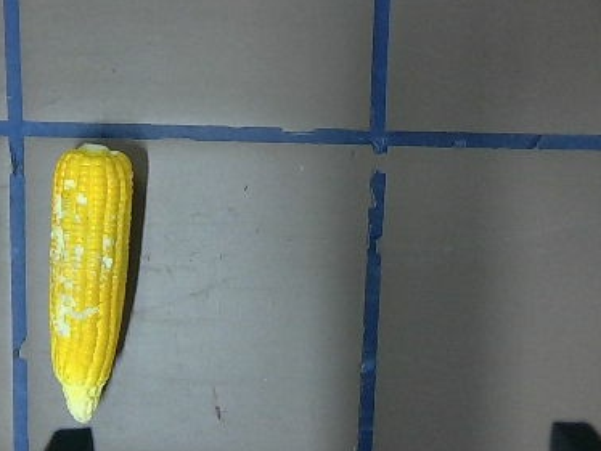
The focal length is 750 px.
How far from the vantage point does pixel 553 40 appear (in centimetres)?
47.2

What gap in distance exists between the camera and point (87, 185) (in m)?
0.44

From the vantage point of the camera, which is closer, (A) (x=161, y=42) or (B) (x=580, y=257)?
(A) (x=161, y=42)

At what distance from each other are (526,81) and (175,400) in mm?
316

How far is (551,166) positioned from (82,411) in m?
0.34

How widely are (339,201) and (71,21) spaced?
0.679 feet

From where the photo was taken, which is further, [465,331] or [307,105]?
[465,331]

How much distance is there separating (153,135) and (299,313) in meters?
0.15

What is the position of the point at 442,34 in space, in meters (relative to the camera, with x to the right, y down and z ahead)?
(0.089, -0.120, 0.469)

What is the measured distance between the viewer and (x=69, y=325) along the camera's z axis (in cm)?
46.2

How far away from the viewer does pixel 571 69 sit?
47.7 cm

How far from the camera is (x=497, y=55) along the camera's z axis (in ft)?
1.55

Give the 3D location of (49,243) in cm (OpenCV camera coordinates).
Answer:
(-16.8, 1.2, 49.8)

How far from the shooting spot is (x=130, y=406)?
0.53 meters

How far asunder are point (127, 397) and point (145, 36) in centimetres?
24.6

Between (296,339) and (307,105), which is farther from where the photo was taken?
(296,339)

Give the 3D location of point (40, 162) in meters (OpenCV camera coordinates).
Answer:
(-0.170, -0.041, 0.485)

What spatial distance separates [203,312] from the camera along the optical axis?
0.51m

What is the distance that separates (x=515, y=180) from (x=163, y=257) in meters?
0.24

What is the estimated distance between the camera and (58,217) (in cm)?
44.9

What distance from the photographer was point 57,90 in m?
0.47
